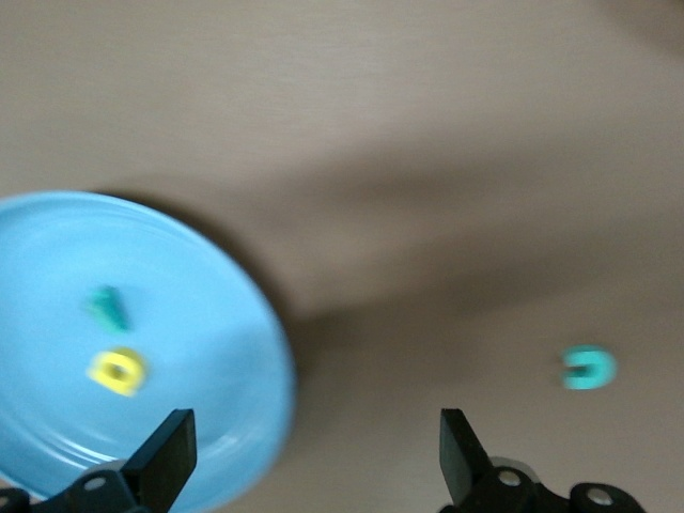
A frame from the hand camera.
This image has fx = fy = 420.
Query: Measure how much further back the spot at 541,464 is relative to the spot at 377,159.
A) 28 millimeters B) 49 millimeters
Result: B
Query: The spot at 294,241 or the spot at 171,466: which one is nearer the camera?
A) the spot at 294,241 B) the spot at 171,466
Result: B
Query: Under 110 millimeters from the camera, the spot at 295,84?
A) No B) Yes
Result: A
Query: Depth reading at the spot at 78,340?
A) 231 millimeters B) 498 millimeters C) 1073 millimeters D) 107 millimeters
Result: A
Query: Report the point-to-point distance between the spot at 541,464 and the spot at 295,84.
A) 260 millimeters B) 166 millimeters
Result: A
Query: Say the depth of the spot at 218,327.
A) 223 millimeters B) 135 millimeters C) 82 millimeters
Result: A
